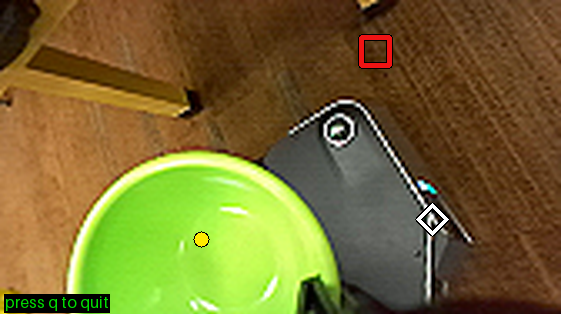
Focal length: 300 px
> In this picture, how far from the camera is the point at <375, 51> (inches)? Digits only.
30.6
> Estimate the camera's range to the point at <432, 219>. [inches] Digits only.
17.4
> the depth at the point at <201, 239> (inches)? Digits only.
6.6
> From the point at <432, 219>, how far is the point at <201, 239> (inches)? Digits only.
15.1
